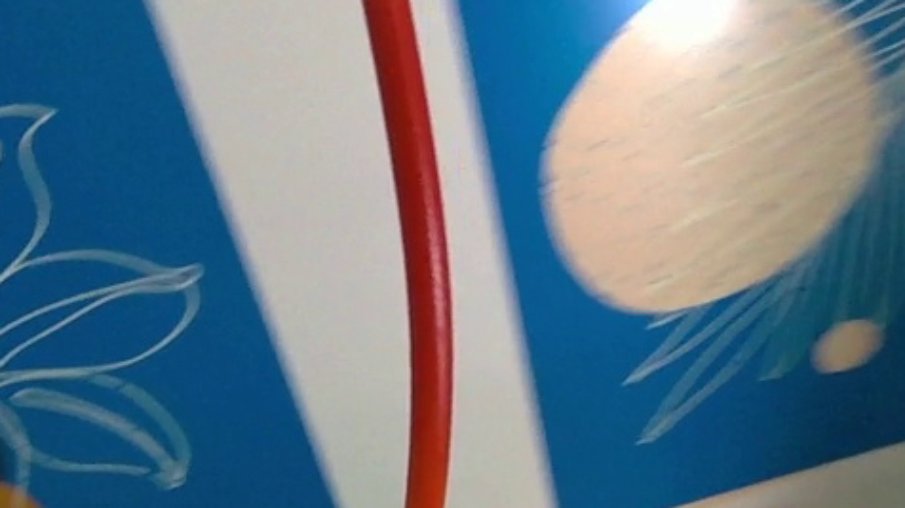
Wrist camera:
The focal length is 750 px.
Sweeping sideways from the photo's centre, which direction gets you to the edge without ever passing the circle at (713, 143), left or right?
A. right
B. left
B
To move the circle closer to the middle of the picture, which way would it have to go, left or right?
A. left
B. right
A
